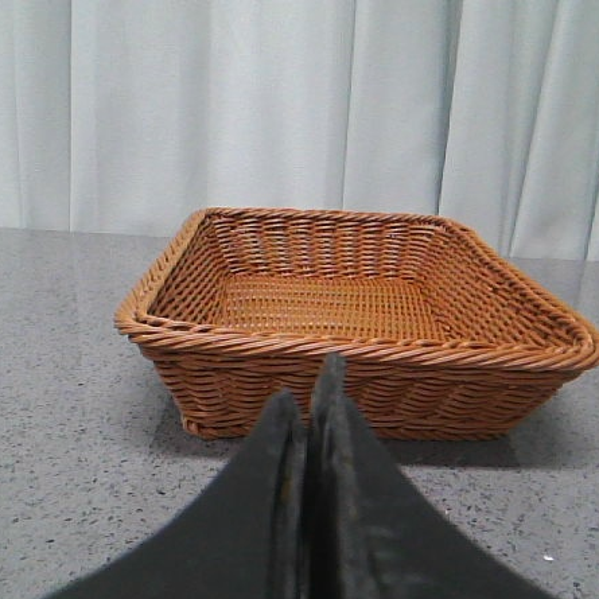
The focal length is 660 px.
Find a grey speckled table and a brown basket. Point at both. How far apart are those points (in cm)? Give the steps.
Grey speckled table: at (6, 444), depth ~ 32.6 cm
Brown basket: at (362, 351), depth ~ 29.8 cm
Difference across the image ~ 17.9 cm
Depth difference = 32.6 - 29.8 = 2.8 cm
Distance = sqrt(difference across the image**2 + depth difference**2) = sqrt(17.9**2 + 2.8**2) = 18.1 cm
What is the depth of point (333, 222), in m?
0.614
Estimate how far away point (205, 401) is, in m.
0.324
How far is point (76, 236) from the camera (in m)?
0.774
